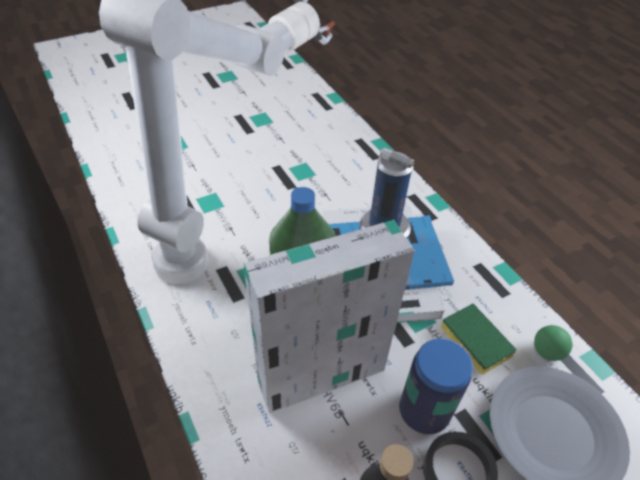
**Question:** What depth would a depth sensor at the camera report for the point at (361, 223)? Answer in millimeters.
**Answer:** 889mm

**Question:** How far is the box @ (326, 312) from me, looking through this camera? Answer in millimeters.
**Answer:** 635mm

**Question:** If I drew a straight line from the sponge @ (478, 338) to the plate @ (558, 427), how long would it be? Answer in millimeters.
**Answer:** 166mm

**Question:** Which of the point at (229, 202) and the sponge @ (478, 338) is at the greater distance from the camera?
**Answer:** The point at (229, 202)

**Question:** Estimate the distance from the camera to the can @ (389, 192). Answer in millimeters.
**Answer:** 799mm

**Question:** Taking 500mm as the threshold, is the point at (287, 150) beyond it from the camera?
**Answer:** Yes

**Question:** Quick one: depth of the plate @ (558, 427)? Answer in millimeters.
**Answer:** 771mm

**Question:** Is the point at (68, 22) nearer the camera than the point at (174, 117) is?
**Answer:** No

